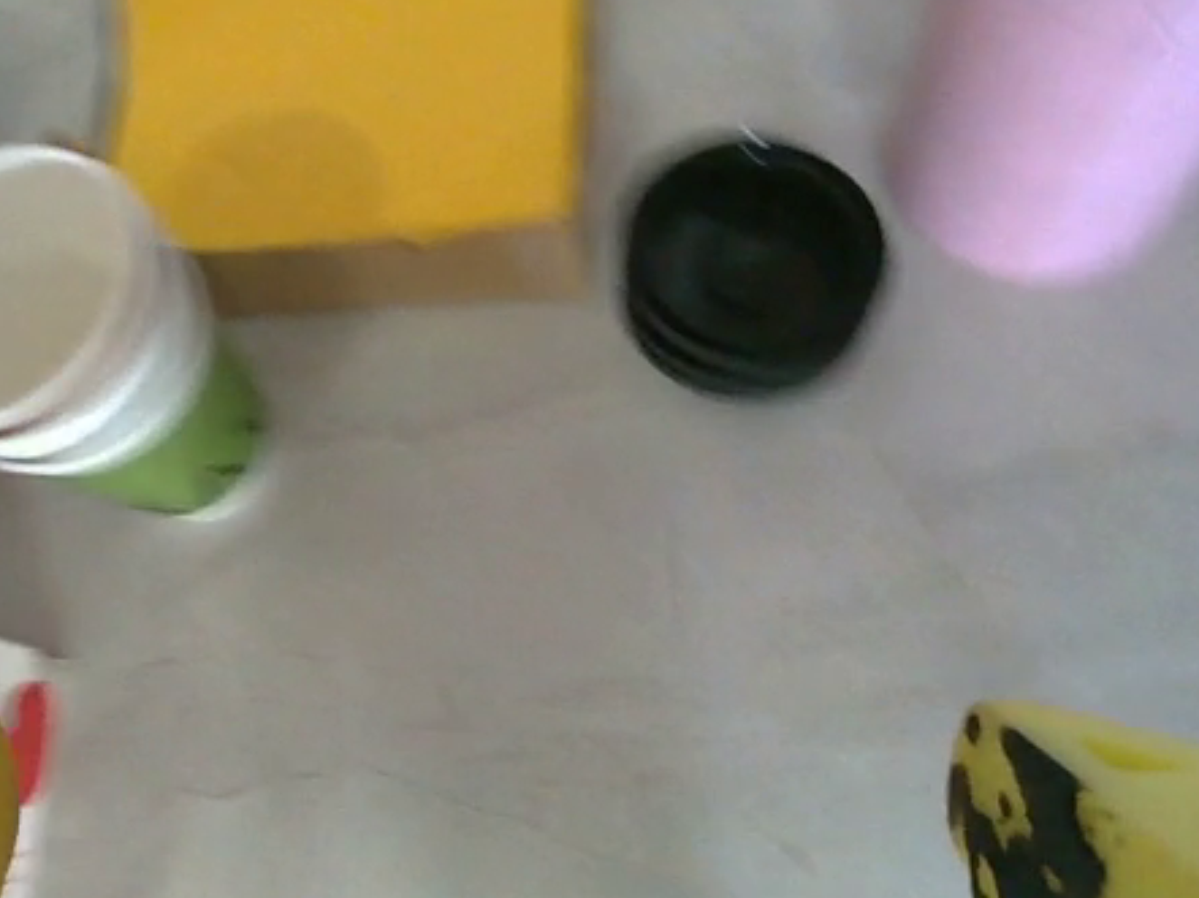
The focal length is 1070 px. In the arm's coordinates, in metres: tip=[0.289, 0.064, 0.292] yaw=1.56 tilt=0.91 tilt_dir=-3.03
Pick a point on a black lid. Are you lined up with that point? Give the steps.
Black lid: pixel (752, 264)
Going straight down, the gripper lands at: (615, 836)
Offset right in the picture ≈ 0.060 m
Offset up in the picture ≈ 0.181 m
Picture right, in the arm's axes = (cos(yaw), sin(yaw)) = (cos(1.56), sin(1.56)) = (0.011, 1.000)
Picture up, in the arm's axes = (-sin(yaw), cos(yaw)) = (-1.000, 0.011)
Move = offset right * picture right + offset up * picture up = 0.060 * (0.011, 1.000) + 0.181 * (-1.000, 0.011) = (-0.180, 0.062) m
Target = tip + move = (0.289, 0.064) + (-0.180, 0.062) = (0.109, 0.126) m
Length of the move = sqrt((-0.180)^2 + 0.062^2) = 0.190 m
Lined up (within 0.02 m)? 0.190 >= 0.02, so no
